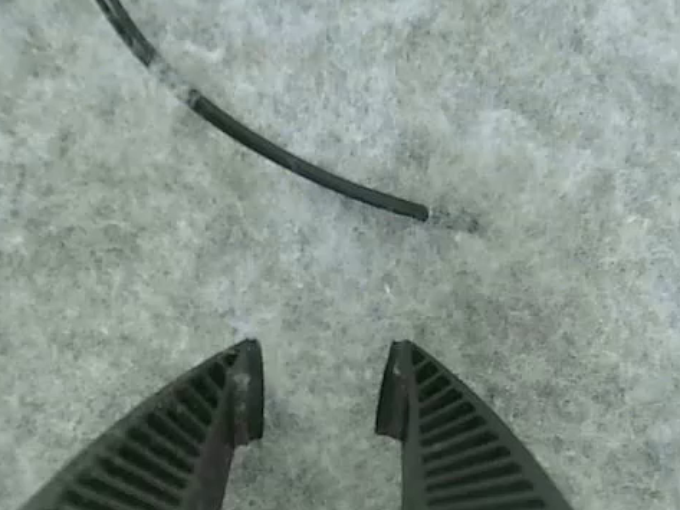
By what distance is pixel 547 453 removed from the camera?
0.491 feet

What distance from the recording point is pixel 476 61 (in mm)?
148

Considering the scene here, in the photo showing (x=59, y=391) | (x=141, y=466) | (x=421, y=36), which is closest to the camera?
(x=141, y=466)

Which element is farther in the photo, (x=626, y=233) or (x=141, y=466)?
(x=626, y=233)

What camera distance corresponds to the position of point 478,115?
0.15 metres

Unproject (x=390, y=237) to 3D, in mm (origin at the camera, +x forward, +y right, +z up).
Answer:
(139, 11, 4)

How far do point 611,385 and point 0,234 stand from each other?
136 mm

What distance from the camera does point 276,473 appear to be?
128 millimetres

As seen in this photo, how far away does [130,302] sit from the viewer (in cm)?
12.0

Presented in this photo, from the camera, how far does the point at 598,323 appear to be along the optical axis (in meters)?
0.16

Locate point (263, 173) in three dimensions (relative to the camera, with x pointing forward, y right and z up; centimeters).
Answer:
(13.0, -1.5, 1.7)

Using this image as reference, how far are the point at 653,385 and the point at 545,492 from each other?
0.09 metres

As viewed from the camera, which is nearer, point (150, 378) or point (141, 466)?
point (141, 466)

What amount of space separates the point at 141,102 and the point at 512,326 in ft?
0.30

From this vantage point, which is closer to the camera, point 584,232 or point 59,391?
point 59,391

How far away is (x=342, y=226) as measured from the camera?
136 millimetres

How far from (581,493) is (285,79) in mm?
115

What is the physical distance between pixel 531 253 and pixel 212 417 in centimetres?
8.5

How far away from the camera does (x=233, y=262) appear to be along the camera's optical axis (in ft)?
0.42

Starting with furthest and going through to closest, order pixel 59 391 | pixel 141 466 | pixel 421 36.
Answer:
pixel 421 36, pixel 59 391, pixel 141 466

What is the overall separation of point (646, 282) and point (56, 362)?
5.27 inches

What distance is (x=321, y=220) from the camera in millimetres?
134

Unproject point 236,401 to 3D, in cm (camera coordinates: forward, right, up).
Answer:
(10.8, -1.7, -2.5)
